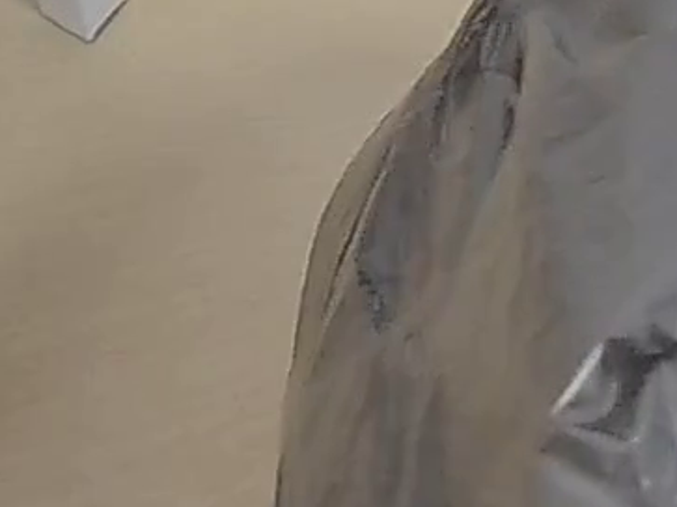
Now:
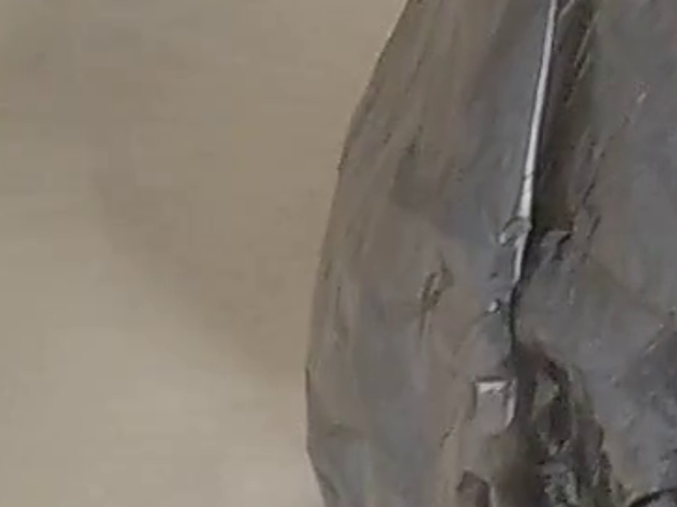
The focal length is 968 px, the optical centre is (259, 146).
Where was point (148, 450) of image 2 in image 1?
out of view
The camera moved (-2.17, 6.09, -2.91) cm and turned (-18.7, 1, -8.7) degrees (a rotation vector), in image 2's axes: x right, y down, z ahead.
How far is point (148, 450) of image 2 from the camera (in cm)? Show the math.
In image 1: out of view, so can't triangulate
Estimated depth ≈ 32.9 cm
